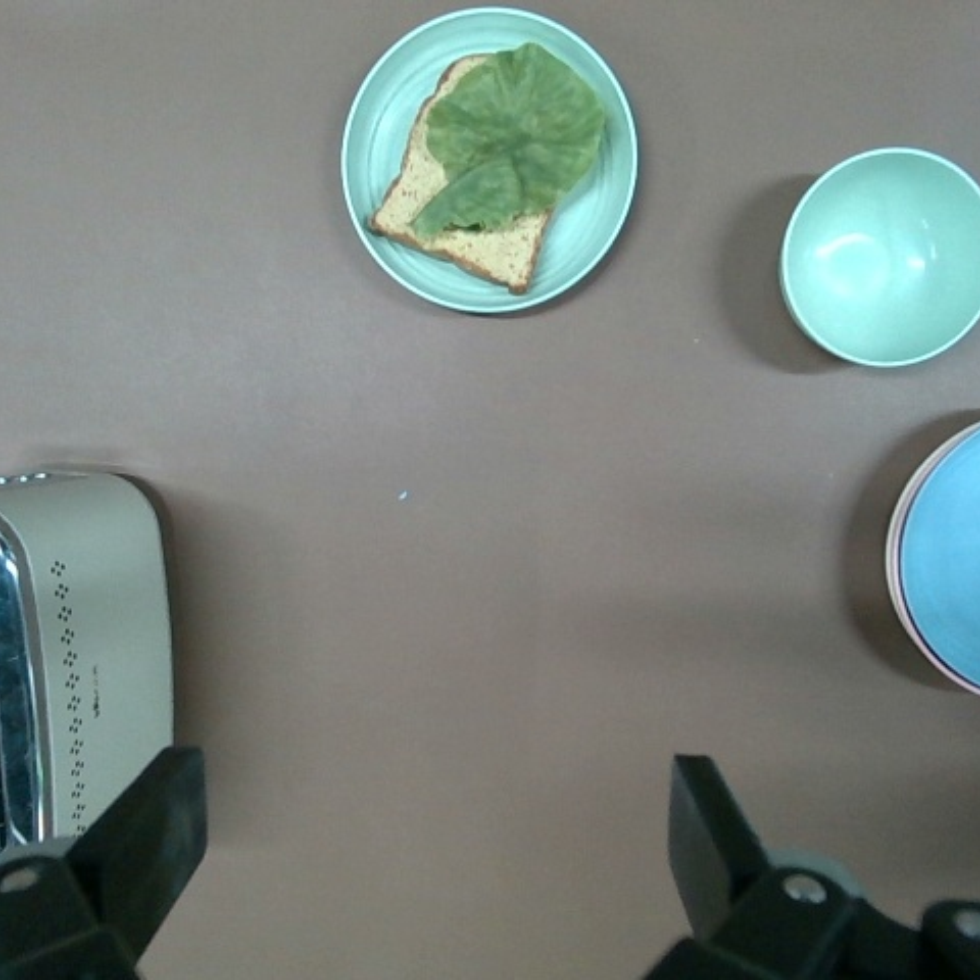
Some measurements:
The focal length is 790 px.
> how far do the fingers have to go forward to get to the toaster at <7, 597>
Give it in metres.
0.25 metres
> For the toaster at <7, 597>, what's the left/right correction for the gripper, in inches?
left 10 inches
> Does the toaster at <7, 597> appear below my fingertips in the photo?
no
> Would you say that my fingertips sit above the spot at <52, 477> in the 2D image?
no
